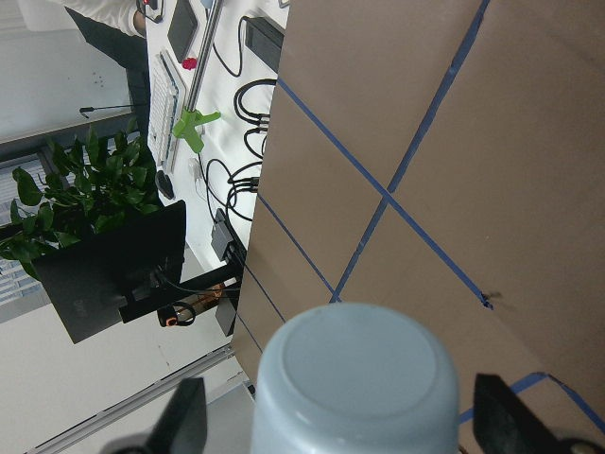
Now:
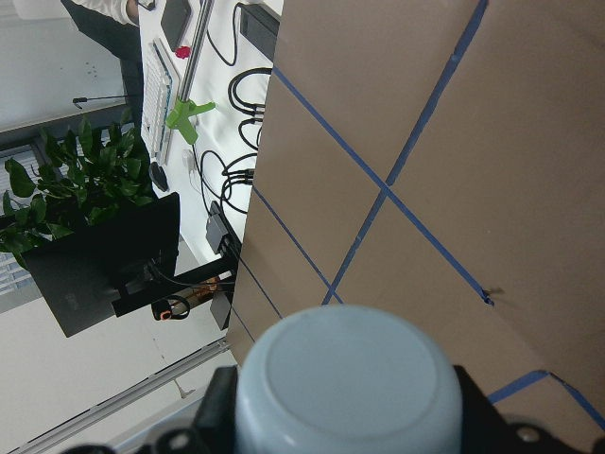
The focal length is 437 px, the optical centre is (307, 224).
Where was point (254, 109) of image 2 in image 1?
[259, 118]
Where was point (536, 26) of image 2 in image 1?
[529, 40]
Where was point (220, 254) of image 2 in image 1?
[225, 261]
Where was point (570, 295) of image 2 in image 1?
[566, 298]
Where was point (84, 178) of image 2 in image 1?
[90, 186]
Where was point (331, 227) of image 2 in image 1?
[334, 233]
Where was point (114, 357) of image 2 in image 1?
[120, 364]
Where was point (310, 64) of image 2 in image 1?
[313, 76]
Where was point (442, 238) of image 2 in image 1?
[443, 244]
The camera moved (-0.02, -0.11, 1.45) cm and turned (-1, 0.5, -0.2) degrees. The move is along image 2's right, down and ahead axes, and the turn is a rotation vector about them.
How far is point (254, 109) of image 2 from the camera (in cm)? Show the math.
In image 1: (259, 118)
Lens distortion: small
With the camera's turn undone = (259, 118) rotated by (1, -0.5, 0.2) degrees = (255, 110)
Shift in x = 255 - 254 = 1 px, too small to triangulate
Estimated depth ≈ 72.6 cm
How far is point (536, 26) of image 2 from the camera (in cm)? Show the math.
In image 1: (529, 40)
Lens distortion: small
With the camera's turn undone = (529, 40) rotated by (1, -0.5, 0.2) degrees = (527, 33)
Shift in x = 527 - 536 = -9 px, too small to triangulate
Estimated depth ≈ 30.8 cm
